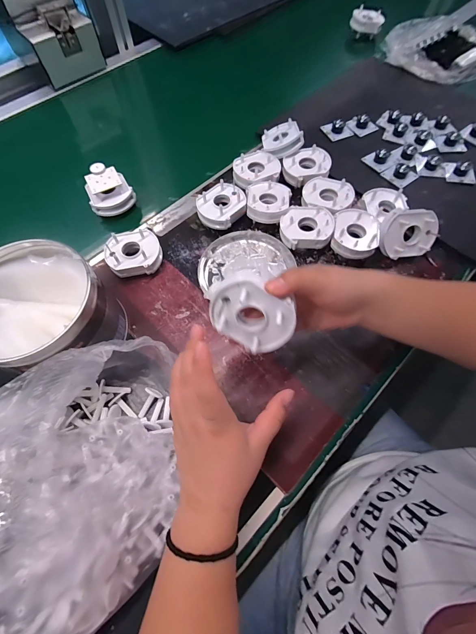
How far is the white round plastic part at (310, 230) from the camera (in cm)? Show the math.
Edge pixels: (279, 228), (334, 228)
True size ≈ 7.6 cm
Apparent size = 334 − 279 = 55 px
Focal length ≈ 290 px
Depth = focal length × true size / apparent size = 290 × 7.6 / 55 = 40.1 cm
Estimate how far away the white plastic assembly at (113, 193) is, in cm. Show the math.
Edge pixels: (101, 163), (101, 216)
True size ≈ 8.0 cm
Apparent size = 216 − 163 = 53 px
Depth = focal length × true size / apparent size = 290 × 8.0 / 53 = 43.8 cm
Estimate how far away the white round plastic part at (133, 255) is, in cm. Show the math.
Edge pixels: (103, 251), (162, 251)
True size ≈ 7.9 cm
Apparent size = 162 − 103 = 59 px
Depth = focal length × true size / apparent size = 290 × 7.9 / 59 = 38.8 cm
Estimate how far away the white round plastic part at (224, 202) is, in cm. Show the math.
Edge pixels: (200, 220), (243, 191)
True size ≈ 7.6 cm
Apparent size = √((243 − 200)² + (220 − 191)²) = 52 px
Depth = focal length × true size / apparent size = 290 × 7.6 / 52 = 42.4 cm
